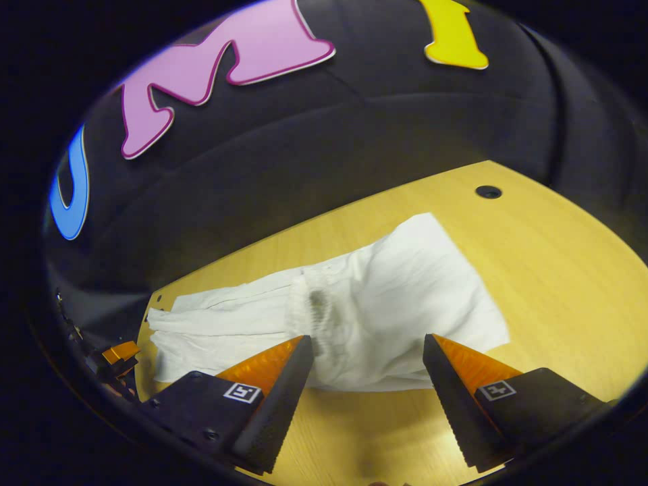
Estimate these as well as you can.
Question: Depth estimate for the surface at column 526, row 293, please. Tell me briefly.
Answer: Maybe 165 mm.

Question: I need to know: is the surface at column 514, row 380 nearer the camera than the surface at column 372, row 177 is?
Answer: Yes

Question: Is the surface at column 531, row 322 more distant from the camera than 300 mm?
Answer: No

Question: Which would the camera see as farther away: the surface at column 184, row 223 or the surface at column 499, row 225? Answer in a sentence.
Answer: The surface at column 184, row 223 is deeper.

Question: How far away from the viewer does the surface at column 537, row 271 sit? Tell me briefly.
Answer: Looks like 172 mm.

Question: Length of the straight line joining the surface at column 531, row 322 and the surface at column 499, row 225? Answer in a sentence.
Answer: It comes to 184 mm.

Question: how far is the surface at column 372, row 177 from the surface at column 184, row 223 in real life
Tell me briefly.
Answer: About 397 mm.

